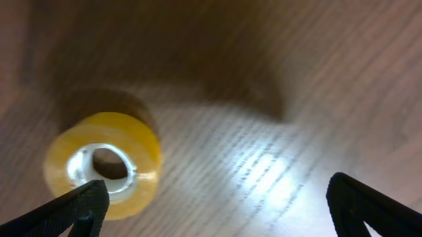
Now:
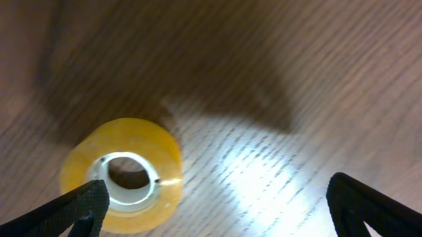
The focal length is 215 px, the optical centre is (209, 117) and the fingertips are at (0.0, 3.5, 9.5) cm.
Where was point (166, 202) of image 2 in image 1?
[144, 191]
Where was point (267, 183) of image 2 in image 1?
[246, 171]
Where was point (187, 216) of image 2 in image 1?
[170, 205]
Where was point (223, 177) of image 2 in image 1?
[202, 167]
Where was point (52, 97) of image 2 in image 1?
[37, 94]
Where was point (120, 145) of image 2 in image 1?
[101, 138]
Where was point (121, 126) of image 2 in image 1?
[103, 120]
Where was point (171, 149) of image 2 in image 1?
[148, 143]
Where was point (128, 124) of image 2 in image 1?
[109, 119]
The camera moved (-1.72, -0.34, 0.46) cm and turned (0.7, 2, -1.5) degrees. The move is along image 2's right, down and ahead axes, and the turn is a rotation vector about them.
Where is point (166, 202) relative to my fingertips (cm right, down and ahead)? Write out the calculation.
Same point in image 1: (144, 191)
Lens distortion: small
With the camera's turn undone = (144, 191) rotated by (-0.7, -2, 1.5) degrees = (133, 193)
Parallax in x = 133 − 166 = -33 px
Pixels from centre = 133 − 209 = -76 px
Depth = (focal length × move right − pixels from centre × move ahead) / parallax = (215 × (-1.72) − (-76) × 0.46) / (-33) = (-369.8 − (-34.96)) / (-33) = -334.84 / (-33) = 10.1 cm
Right of the camera = (x − centre x) × depth / focal length = (166 − 209) × 10.1 / 215 = -2.0 cm
Down from the camera = (y − centre y) × depth / focal length = (202 − 117) × 10.1 / 215 = 4.0 cm
From the fingertips = (right, down, depth) − fingertips = (-2.0, 4.0, 10.1) − (0.0, 3.5, 9.5) = (-2.0, 0.5, 0.6) cm
Between the fingers? maybe
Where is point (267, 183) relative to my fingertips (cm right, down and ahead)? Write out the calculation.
Same point in image 1: (246, 171)
Lens distortion: small
With the camera's turn undone = (246, 171) rotated by (-0.7, -2, 1.5) degrees = (237, 174)
Parallax in x = 237 − 267 = -30 px
Pixels from centre = 237 − 209 = 28 px
Depth = (focal length × move right − pixels from centre × move ahead) / parallax = (215 × (-1.72) − 28 × 0.46) / (-30) = (-369.8 − 12.88) / (-30) = -382.68 / (-30) = 12.8 cm
Right of the camera = (x − centre x) × depth / focal length = (267 − 209) × 12.8 / 215 = 3.5 cm
Down from the camera = (y − centre y) × depth / focal length = (183 − 117) × 12.8 / 215 = 3.9 cm
From the fingertips = (right, down, depth) − fingertips = (3.5, 3.9, 12.8) − (0.0, 3.5, 9.5) = (3.5, 0.4, 3.3) cm
Between the fingers? no
